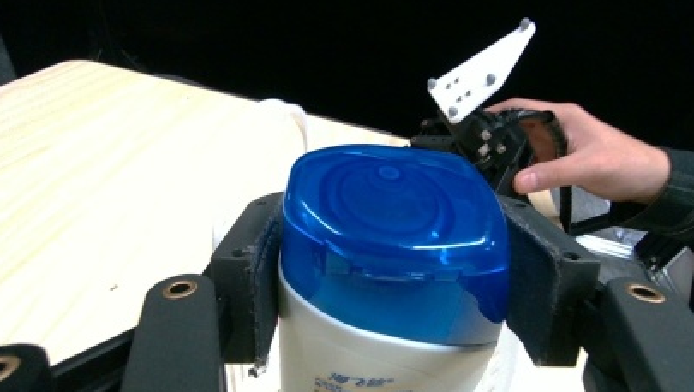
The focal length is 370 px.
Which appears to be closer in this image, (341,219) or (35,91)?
(341,219)

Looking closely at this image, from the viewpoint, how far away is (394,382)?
0.08 metres

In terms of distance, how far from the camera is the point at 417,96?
4.230 ft

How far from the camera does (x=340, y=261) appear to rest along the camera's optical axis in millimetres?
72

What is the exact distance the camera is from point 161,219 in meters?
0.29

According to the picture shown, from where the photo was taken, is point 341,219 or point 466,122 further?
point 466,122

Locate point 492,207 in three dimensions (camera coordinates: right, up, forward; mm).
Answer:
(32, -3, 82)

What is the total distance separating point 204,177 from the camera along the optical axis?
333mm

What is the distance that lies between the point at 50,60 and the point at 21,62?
7.9 centimetres

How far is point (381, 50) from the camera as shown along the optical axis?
1.22 m

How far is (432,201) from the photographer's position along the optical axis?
0.269ft

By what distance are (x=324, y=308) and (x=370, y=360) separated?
0.01 meters

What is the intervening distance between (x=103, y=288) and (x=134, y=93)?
0.879 ft

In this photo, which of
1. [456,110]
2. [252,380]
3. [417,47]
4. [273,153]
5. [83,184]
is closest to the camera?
[252,380]

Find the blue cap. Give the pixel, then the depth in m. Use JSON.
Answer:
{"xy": [393, 230], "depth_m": 0.074}

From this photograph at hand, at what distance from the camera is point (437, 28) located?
3.739ft

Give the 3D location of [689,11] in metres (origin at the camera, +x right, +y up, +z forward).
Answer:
(0.931, 0.503, 0.990)

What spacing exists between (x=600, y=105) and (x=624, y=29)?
0.23m
